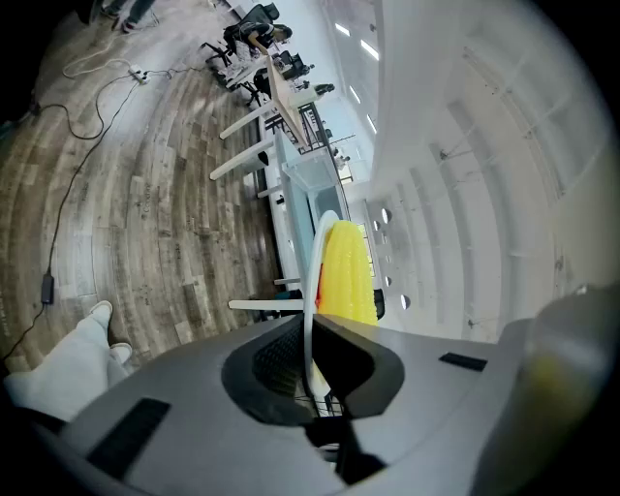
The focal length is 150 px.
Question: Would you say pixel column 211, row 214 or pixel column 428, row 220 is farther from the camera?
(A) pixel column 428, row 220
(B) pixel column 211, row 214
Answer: (A) pixel column 428, row 220

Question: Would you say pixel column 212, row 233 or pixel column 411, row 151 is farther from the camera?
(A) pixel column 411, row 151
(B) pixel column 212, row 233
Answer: (A) pixel column 411, row 151

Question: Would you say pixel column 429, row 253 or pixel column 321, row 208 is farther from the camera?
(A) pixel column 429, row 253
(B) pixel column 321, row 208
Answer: (A) pixel column 429, row 253

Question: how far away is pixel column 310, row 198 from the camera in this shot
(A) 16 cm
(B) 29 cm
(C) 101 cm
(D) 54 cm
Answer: (C) 101 cm

